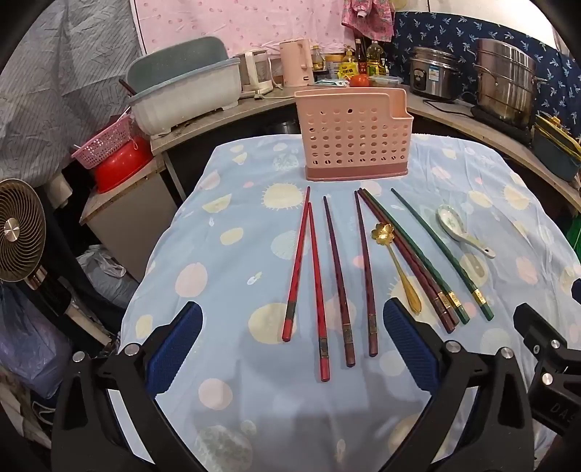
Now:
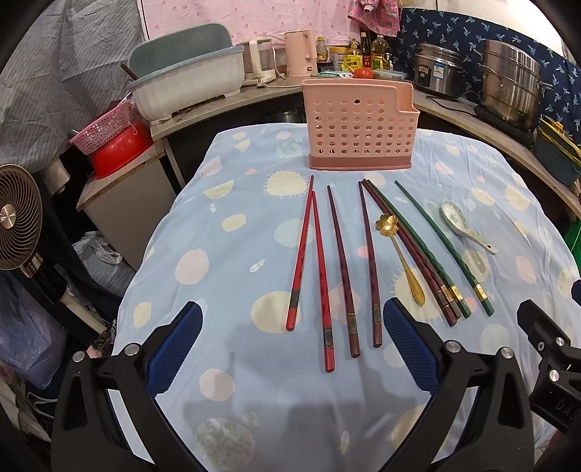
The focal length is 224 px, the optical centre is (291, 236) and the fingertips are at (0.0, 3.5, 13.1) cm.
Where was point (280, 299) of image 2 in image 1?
[276, 310]
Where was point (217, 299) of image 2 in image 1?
[216, 310]
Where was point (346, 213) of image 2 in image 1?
[342, 223]
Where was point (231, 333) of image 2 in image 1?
[229, 343]
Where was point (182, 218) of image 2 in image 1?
[182, 232]
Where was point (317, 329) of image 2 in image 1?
[313, 339]
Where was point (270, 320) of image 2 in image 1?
[267, 331]
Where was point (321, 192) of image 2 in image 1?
[318, 203]
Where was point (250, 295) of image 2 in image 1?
[247, 306]
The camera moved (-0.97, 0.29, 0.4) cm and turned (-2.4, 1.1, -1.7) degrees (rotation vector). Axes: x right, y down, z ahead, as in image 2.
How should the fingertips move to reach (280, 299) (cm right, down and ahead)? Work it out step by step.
In image 1: (276, 310)
Lens distortion: small
With the camera's turn undone = (276, 310) rotated by (2.4, -1.1, 1.7) degrees = (270, 299)
Disparity in x = 270 - 280 = -10 px
Pixels from centre = 270 - 291 = -21 px
Depth = (focal length * move right - pixels from centre * move ahead) / disparity = (224 * (-0.97) - (-21) * 0.4) / (-10) = (-217.28 - (-8.4)) / (-10) = -208.88 / (-10) = 20.9 cm
Right of the camera ~ -1.0 cm
Down from the camera ~ 6.1 cm
Offset = (right, down, depth) - fingertips = (-1.0, 6.1, 20.9) - (0.0, 3.5, 13.1) = (-1.0, 2.6, 7.8) cm
Is that point where the fingertips would close? no
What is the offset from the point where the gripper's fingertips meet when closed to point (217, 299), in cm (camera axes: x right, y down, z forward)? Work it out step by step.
In image 1: (216, 310)
Lens distortion: small
With the camera's turn undone = (216, 310) rotated by (2.4, -1.1, 1.7) degrees = (210, 298)
Disparity in x = 210 - 217 = -7 px, too small to triangulate
Estimated depth ~ 21.3 cm
Right of the camera ~ -7.5 cm
Down from the camera ~ 6.5 cm
Offset = (right, down, depth) - fingertips = (-7.5, 6.5, 21.3) - (0.0, 3.5, 13.1) = (-7.5, 3.0, 8.2) cm
Is that point where the fingertips would close? no
